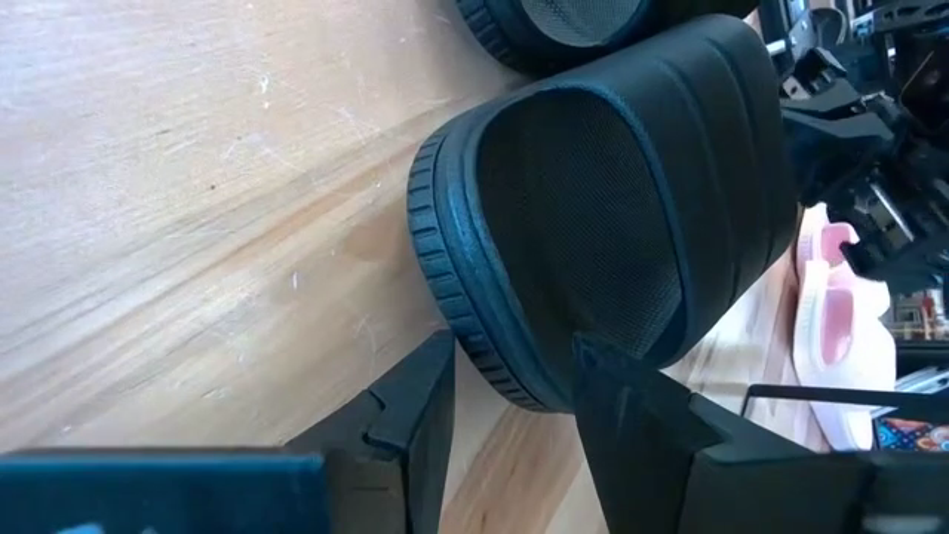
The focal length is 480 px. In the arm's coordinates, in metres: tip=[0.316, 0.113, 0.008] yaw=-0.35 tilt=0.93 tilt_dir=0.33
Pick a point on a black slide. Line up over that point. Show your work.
Black slide: pixel (604, 206)
Where the gripper would land: (501, 355)
Error right in the image ≈ 0.036 m
Error up in the image ≈ 0.043 m
Image right, in the arm's axes = (cos(yaw), sin(yaw)) = (cos(-0.35), sin(-0.35)) = (0.939, -0.343)
Image up, in the arm's axes = (-sin(yaw), cos(yaw)) = (0.343, 0.939)
Move = error right × image right + error up × image up = 0.036 × (0.939, -0.343) + 0.043 × (0.343, 0.939) = (0.049, 0.028) m
New position = tip + move = (0.316, 0.113) + (0.049, 0.028) = (0.365, 0.141) m
Length of the move = √(0.049² + 0.028²) = 0.056 m
Lined up already (within 0.02 m)? 0.056 ≥ 0.02, so no
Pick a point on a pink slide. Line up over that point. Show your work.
Pink slide: pixel (845, 347)
Where the gripper would land: (501, 355)
Error right in the image ≈ 0.444 m
Error up in the image ≈ 0.007 m
Image right, in the arm's axes = (cos(yaw), sin(yaw)) = (cos(-0.35), sin(-0.35)) = (0.939, -0.343)
Image up, in the arm's axes = (-sin(yaw), cos(yaw)) = (0.343, 0.939)
Move = error right × image right + error up × image up = 0.444 × (0.939, -0.343) + 0.007 × (0.343, 0.939) = (0.419, -0.146) m
New position = tip + move = (0.316, 0.113) + (0.419, -0.146) = (0.735, -0.033) m
Length of the move = √(0.419² + (-0.146)²) = 0.444 m
Lined up already (within 0.02 m)? 0.444 ≥ 0.02, so no
